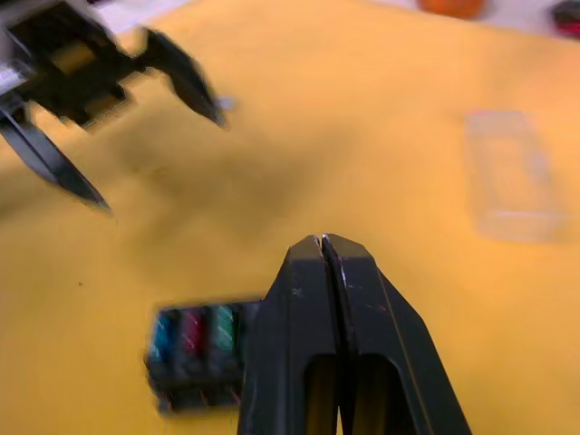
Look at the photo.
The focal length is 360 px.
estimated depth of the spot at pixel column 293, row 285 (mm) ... 68
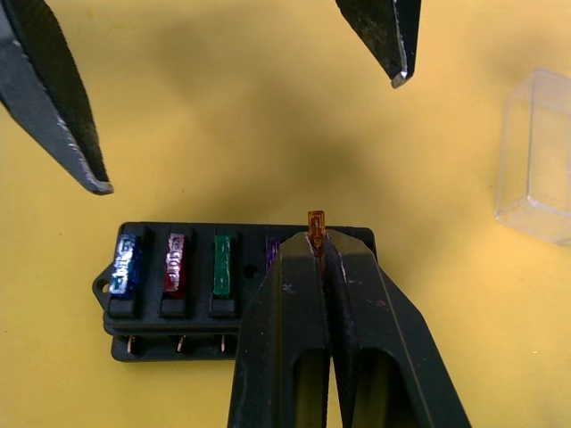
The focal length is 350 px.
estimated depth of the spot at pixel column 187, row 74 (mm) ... 179
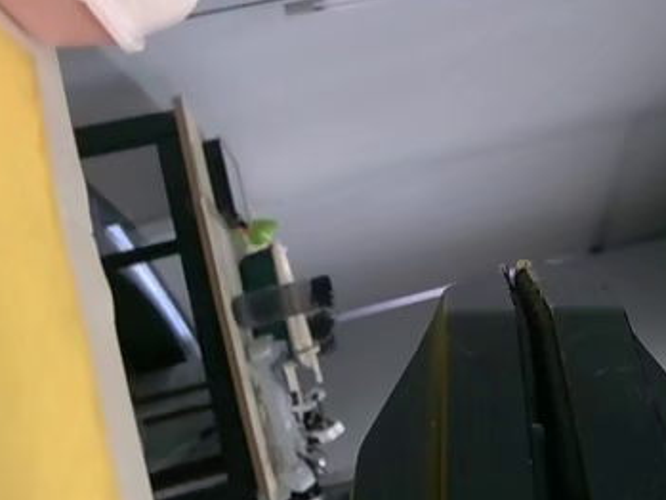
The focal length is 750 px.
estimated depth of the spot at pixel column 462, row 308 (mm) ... 78
